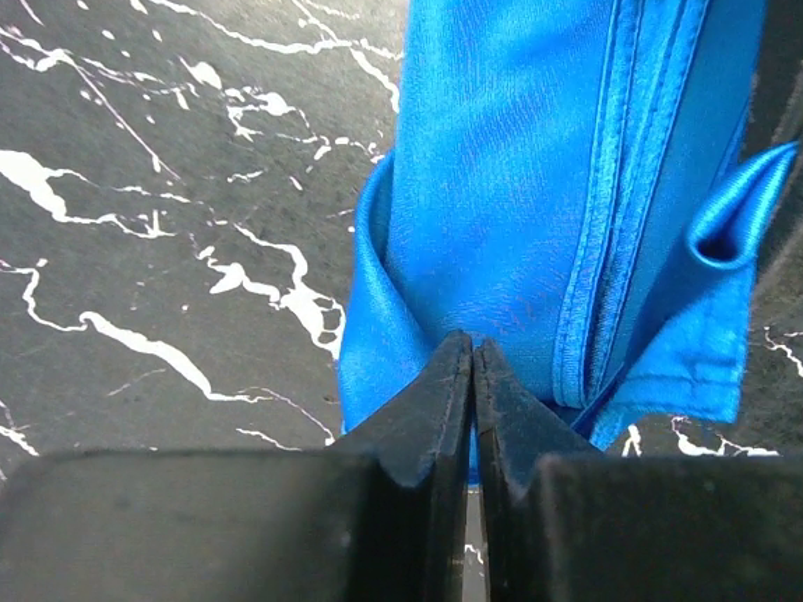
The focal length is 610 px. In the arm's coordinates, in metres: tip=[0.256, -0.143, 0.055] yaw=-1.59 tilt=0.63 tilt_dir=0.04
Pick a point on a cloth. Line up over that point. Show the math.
Cloth: at (563, 210)
Going straight down, the gripper lands at: (476, 305)
Error right in the picture ≈ 0.024 m
Error up in the picture ≈ 0.029 m
Picture right, in the arm's axes = (cos(yaw), sin(yaw)) = (cos(-1.59), sin(-1.59)) = (-0.019, -1.000)
Picture up, in the arm's axes = (-sin(yaw), cos(yaw)) = (1.000, -0.019)
Move = error right × picture right + error up × picture up = 0.024 × (-0.019, -1.000) + 0.029 × (1.000, -0.019) = (0.029, -0.025) m
New position = tip + move = (0.256, -0.143) + (0.029, -0.025) = (0.285, -0.168) m
Length of the move = √(0.029² + (-0.025)²) = 0.038 m
Lined up before the move (within 0.02 m)? 0.038 ≥ 0.02, so no
